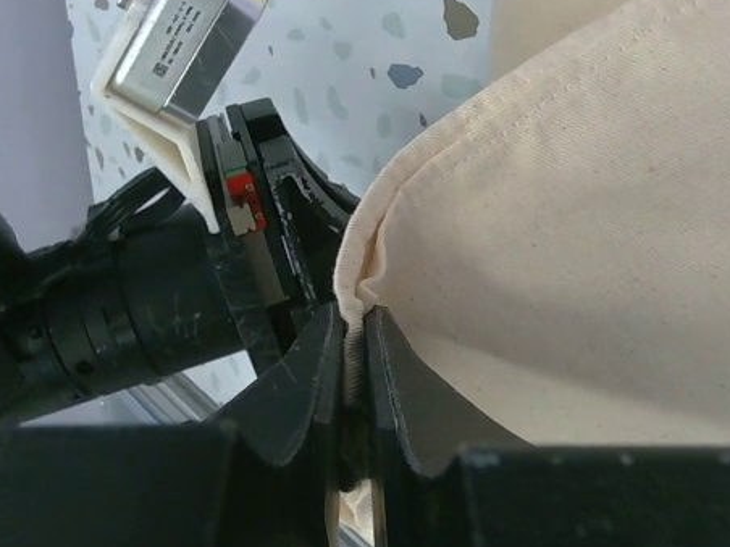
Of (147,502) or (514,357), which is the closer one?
(147,502)

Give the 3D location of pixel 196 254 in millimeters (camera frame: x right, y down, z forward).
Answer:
(-53, -6, 201)

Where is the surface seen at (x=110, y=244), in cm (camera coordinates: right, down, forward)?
(-8.2, -0.9, 20.2)

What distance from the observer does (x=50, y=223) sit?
601mm

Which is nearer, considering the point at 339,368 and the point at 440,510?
the point at 440,510

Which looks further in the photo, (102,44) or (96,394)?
(102,44)

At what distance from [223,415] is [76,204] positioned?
592mm

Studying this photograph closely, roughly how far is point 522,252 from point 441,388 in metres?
0.090

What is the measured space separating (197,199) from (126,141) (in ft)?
1.146

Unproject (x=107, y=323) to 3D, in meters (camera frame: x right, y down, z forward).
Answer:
(-0.079, 0.015, 0.196)

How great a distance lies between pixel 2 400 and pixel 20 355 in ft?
0.054

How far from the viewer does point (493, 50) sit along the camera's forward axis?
243 mm

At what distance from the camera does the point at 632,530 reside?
0.103ft

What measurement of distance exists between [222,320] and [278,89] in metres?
0.180

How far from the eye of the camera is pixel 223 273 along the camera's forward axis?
0.187m

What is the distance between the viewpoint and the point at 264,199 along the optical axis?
188 millimetres

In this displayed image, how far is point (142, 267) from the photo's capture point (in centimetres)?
19.9

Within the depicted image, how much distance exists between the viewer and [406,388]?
9.4 cm

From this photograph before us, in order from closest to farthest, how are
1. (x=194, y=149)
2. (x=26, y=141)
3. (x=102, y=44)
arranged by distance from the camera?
1. (x=194, y=149)
2. (x=102, y=44)
3. (x=26, y=141)

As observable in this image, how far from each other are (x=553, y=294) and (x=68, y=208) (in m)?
0.551

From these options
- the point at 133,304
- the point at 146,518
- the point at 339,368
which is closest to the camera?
the point at 146,518

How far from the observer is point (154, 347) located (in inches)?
7.98

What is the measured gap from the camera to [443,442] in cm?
7.4
